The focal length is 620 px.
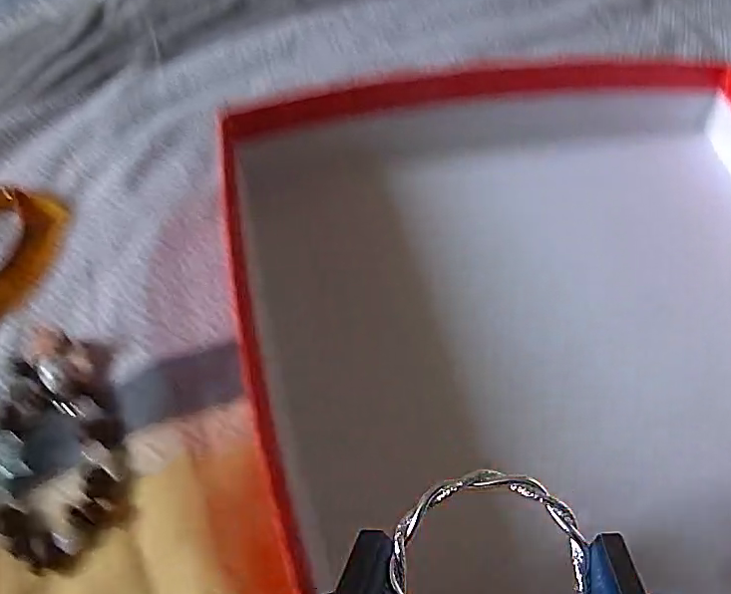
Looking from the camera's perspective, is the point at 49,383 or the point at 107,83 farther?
the point at 107,83

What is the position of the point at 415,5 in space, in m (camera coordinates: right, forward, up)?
(0.020, 0.303, 0.157)

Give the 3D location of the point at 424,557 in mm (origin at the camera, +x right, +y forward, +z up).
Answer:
(14, 150, -68)

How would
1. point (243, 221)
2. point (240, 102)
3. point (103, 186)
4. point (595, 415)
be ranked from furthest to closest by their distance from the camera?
point (240, 102), point (103, 186), point (243, 221), point (595, 415)

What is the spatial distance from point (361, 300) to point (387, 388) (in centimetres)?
3.2

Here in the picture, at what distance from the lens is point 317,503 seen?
0.523 ft

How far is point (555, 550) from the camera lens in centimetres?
14.8

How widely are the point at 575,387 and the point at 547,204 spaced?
2.88 inches

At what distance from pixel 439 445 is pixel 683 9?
1.033 feet

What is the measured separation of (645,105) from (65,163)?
0.815ft

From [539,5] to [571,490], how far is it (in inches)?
10.23

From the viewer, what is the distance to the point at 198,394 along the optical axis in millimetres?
176

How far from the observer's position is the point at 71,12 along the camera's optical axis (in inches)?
14.03

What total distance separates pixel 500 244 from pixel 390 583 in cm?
13.1

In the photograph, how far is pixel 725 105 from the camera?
221 mm

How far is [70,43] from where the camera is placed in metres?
0.323

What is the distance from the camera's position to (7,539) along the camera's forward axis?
0.151 metres

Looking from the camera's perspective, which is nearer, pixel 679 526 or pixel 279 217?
pixel 679 526

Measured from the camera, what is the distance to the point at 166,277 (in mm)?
205

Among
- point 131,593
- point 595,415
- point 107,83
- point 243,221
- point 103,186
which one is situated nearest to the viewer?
point 131,593

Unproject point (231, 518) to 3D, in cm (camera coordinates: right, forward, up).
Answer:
(-3.7, 15.2, -5.6)

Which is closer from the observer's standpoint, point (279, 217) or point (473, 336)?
point (473, 336)

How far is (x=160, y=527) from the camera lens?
15.1cm
